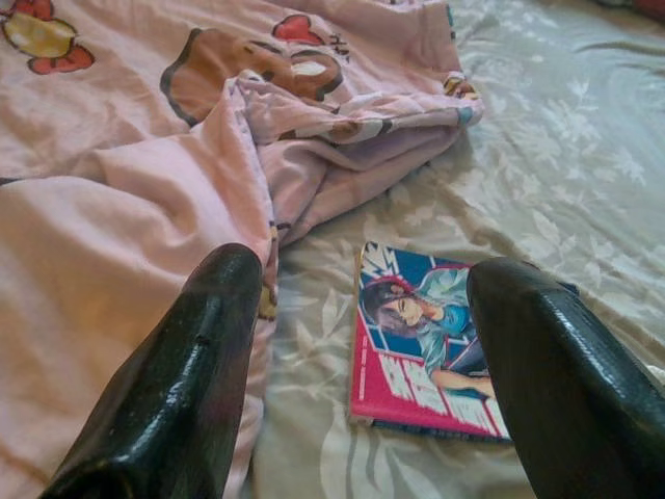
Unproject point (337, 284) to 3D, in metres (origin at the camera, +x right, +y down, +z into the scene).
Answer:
(0.000, 0.026, 0.348)

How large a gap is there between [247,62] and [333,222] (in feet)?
0.729

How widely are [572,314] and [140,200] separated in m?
0.261

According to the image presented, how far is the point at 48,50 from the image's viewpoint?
41.2 centimetres

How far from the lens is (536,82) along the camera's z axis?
639 millimetres

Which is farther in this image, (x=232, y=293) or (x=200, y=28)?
(x=200, y=28)

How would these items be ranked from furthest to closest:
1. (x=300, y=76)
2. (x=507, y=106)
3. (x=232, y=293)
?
(x=507, y=106)
(x=300, y=76)
(x=232, y=293)

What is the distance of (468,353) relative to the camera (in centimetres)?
33.1

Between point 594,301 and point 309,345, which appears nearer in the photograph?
point 309,345

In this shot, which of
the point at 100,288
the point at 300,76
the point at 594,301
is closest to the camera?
the point at 100,288

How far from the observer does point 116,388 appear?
60 mm

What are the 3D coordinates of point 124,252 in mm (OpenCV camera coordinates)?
(-123, -1, 243)

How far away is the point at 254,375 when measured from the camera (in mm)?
271

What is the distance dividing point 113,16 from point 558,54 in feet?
2.214

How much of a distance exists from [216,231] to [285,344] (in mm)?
100

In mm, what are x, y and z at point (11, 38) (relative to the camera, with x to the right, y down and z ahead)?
(-317, -210, 408)

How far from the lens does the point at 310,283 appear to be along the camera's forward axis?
0.344 meters

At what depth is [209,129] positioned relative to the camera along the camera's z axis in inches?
13.48

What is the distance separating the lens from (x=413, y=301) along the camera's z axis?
13.69 inches

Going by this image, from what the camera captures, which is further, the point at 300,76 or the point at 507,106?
the point at 507,106

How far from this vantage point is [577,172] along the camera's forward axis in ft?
1.729

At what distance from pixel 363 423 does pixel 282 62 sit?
1.281 feet

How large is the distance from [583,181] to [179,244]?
486mm
